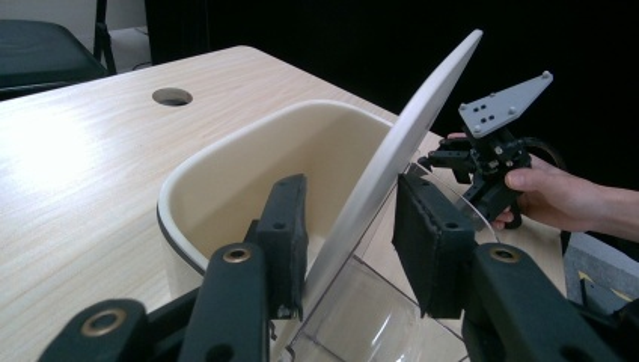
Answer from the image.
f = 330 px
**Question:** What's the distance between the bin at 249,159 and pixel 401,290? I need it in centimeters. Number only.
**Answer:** 18.8

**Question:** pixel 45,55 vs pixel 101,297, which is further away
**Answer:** pixel 45,55

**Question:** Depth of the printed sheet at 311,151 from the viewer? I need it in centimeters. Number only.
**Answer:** not in view

